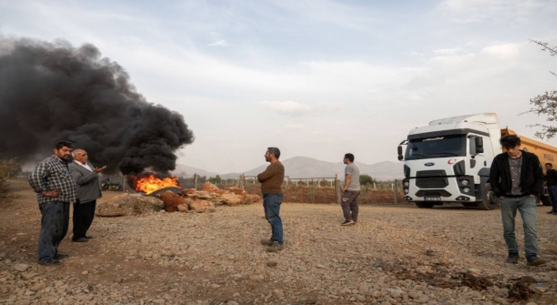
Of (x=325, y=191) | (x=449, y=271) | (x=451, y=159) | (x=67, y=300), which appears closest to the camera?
(x=67, y=300)

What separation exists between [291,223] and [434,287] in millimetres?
5226

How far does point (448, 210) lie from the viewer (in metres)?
14.0

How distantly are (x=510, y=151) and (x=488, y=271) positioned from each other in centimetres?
188

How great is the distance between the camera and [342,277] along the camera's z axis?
490 cm

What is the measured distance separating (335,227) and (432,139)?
7.13 metres

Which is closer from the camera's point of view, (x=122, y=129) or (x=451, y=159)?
(x=451, y=159)

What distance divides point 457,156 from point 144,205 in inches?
440

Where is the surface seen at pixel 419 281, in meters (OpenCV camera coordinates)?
(1.91, 1.74, 4.61)

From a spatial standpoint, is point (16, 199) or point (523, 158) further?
point (16, 199)

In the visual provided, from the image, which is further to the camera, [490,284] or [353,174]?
[353,174]

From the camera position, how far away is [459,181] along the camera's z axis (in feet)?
41.2

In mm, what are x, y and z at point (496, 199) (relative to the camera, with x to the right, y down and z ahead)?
(8774, 1900, 13746)

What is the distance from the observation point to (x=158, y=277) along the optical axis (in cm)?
491

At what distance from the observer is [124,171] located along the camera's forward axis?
21918mm

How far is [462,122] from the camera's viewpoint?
13.1 metres

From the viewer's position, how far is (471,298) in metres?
3.92

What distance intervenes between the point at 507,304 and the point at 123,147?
23.5 meters

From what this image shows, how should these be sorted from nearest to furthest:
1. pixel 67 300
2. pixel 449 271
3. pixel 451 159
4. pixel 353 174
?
pixel 67 300, pixel 449 271, pixel 353 174, pixel 451 159

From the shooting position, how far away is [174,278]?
16.1 feet

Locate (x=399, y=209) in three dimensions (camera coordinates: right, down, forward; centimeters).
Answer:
(525, 247, 1475)

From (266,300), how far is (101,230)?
18.2 ft

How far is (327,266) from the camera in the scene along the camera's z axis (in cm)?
541
